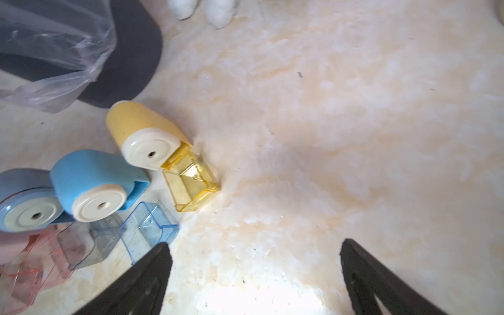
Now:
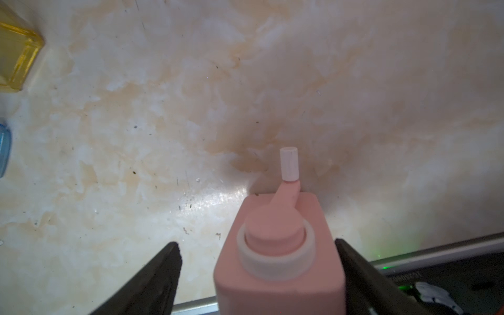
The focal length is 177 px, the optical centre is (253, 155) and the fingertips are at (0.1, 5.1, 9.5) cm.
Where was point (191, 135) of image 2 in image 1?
[291, 266]
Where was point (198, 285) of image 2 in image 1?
out of view
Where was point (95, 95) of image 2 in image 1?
[236, 222]
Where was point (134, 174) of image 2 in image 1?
[243, 283]
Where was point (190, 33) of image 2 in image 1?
[303, 204]
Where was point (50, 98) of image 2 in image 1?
[210, 218]
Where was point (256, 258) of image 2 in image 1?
out of view
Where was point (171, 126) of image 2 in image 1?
[278, 255]
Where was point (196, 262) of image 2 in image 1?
out of view
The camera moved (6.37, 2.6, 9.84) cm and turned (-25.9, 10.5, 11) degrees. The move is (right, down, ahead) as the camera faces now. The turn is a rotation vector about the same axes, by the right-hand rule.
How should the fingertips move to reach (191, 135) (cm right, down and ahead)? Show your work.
In image 1: (291, 266)
Lens distortion: small
Without the rotation = (291, 266) rotated by (25.9, -10.5, -11) degrees = (265, 168)
Parallax in x = 265 - 191 = 74 px
Pixels from centre = 265 - 253 = 12 px
Depth = (focal length * move right - pixels from centre * move ahead) / parallax = (177 * 6.37 - 12 * 9.84) / 74 = (1127.49 - 118.08) / 74 = 1009.41 / 74 = 13.6 cm
Right of the camera = (x - centre x) * depth / focal length = (191 - 253) * 13.6 / 177 = -4.8 cm
Down from the camera = (y - centre y) * depth / focal length = (135 - 155) * 13.6 / 177 = -1.5 cm
Offset = (right, down, depth) - fingertips = (-4.8, -1.5, 13.6) - (0.1, 5.1, 9.5) = (-4.9, -6.6, 4.1) cm
Between the fingers? no
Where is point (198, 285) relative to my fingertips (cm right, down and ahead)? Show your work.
In image 1: out of view, so can't triangulate
Estimated depth: about 17.1 cm
Right of the camera: about -5.4 cm
Down from the camera: about 11.8 cm
Offset = (right, down, depth) - fingertips = (-5.4, 11.8, 17.1) - (0.1, 5.1, 9.5) = (-5.5, 6.7, 7.6) cm
Between the fingers? no
